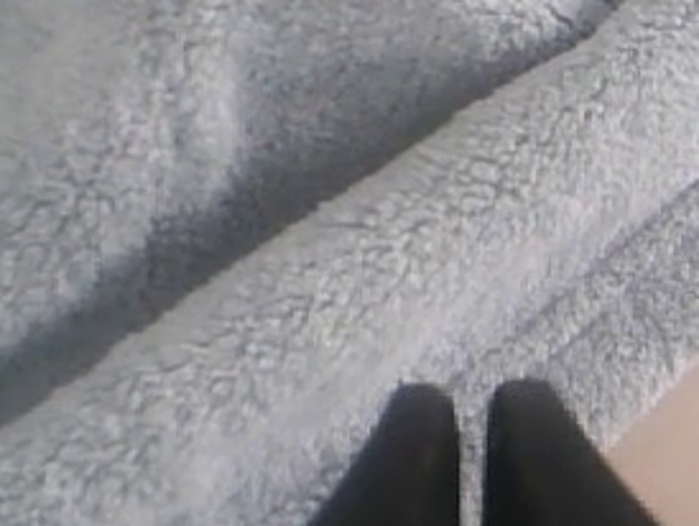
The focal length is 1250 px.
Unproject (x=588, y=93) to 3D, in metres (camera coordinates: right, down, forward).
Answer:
(0.035, -0.025, 0.180)

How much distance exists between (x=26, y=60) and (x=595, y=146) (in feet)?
0.260

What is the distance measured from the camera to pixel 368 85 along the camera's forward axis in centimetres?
17.9

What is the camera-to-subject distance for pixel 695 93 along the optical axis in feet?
0.625

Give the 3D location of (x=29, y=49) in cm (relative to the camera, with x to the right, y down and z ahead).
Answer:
(-4.2, -2.8, 17.0)

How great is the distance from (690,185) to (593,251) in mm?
27

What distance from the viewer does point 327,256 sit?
6.52 inches

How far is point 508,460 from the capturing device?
9.9cm

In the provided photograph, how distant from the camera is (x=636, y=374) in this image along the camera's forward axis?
0.646 feet

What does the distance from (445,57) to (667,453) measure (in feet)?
0.243

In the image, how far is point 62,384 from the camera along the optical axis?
0.167m

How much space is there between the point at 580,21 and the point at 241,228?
0.061 m

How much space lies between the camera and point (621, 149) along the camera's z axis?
0.600 feet

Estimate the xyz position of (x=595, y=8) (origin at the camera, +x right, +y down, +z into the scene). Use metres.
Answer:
(0.039, -0.040, 0.194)

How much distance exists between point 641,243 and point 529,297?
2.8cm

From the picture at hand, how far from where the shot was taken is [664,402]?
20.1cm

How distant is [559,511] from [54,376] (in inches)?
3.72

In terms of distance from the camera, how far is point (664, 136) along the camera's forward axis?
0.621ft
